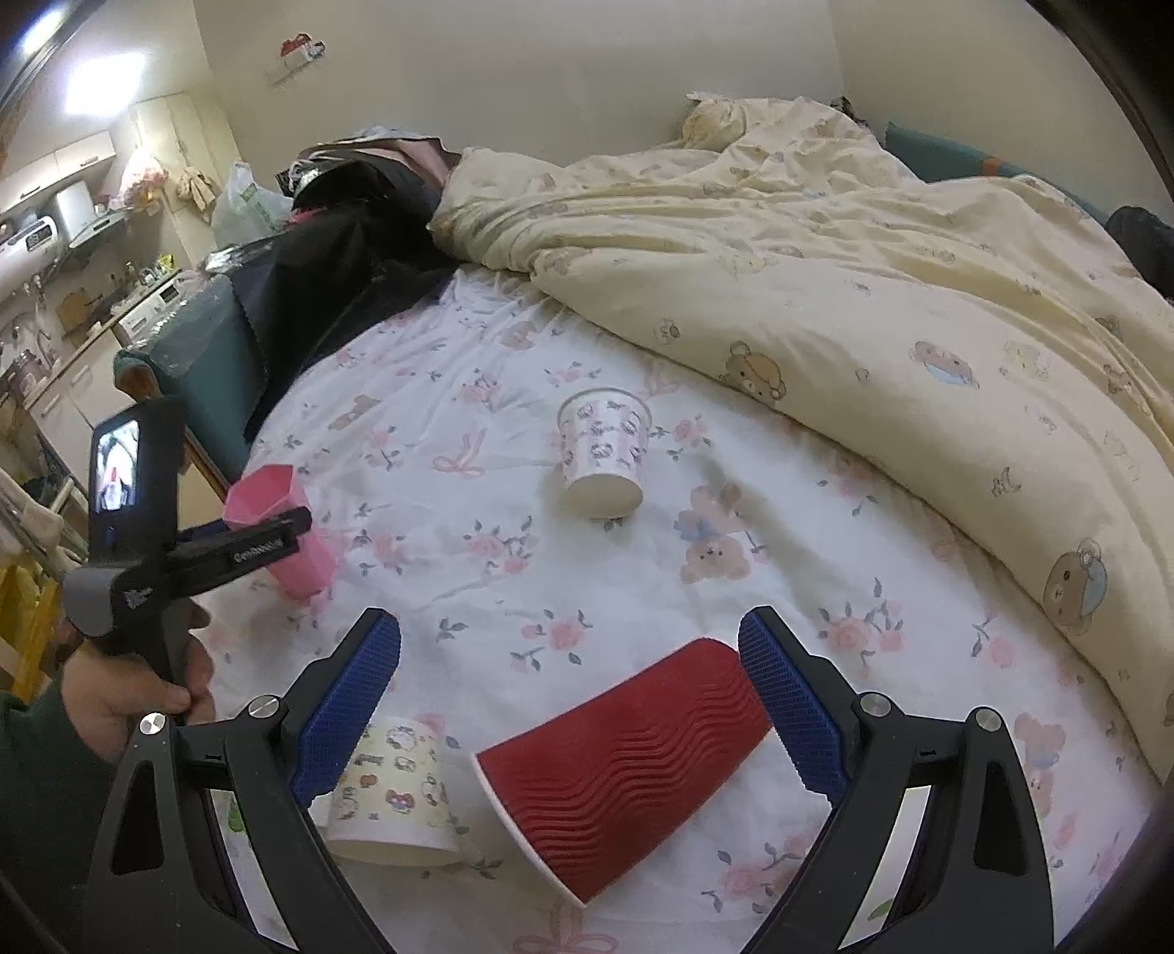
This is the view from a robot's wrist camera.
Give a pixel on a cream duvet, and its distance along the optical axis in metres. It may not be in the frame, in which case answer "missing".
(881, 293), 0.300 m
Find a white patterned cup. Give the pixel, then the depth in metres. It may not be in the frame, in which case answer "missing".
(604, 450), 0.286 m
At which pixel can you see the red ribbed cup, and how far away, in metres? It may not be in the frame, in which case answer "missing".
(624, 756), 0.147 m
